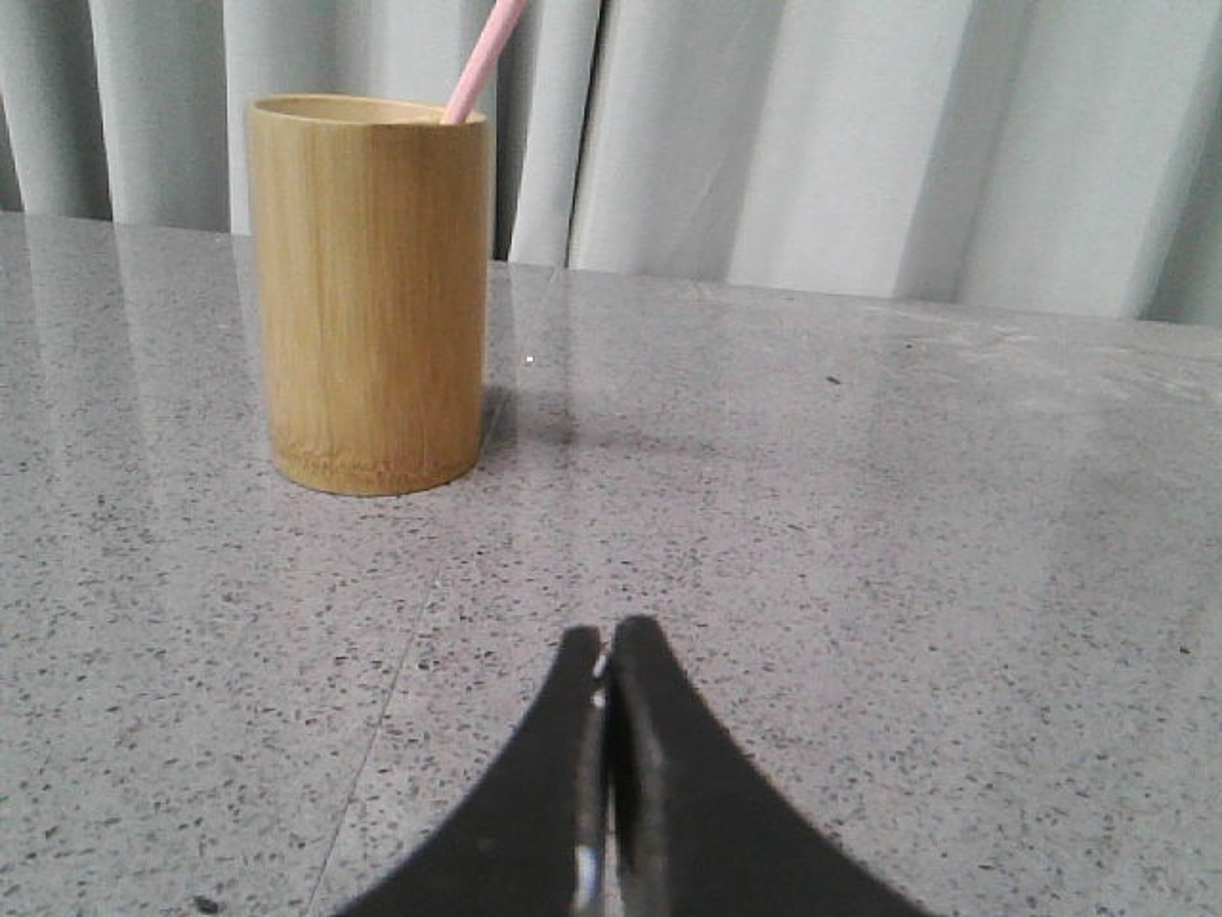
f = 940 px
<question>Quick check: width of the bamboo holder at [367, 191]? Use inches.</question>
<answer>3</answer>
